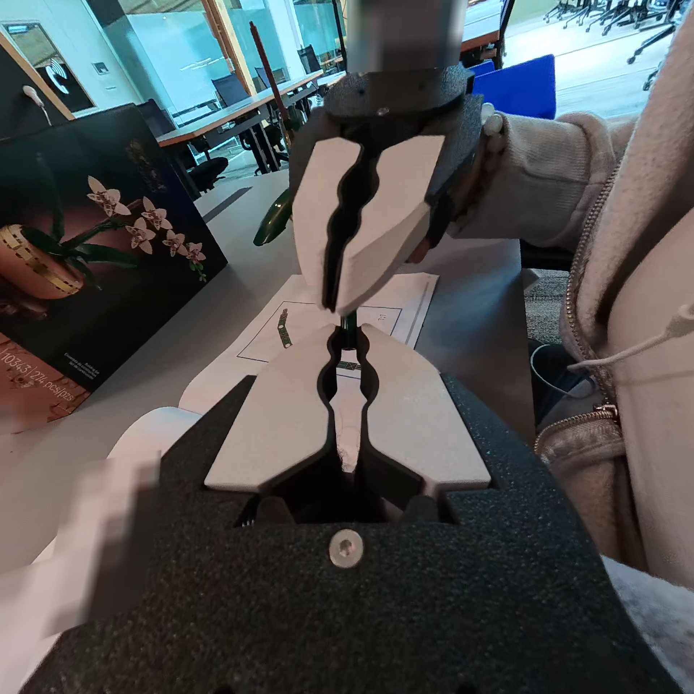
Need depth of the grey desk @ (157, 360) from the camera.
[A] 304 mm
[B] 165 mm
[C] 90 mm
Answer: A
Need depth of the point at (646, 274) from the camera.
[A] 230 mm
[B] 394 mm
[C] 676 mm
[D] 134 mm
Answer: D
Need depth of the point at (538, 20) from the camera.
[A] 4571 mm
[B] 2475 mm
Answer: A
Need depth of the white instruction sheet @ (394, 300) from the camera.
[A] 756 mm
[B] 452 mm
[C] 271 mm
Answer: C
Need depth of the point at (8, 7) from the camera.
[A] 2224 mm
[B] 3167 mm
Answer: B
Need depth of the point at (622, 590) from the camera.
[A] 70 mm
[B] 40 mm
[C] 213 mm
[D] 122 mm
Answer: A
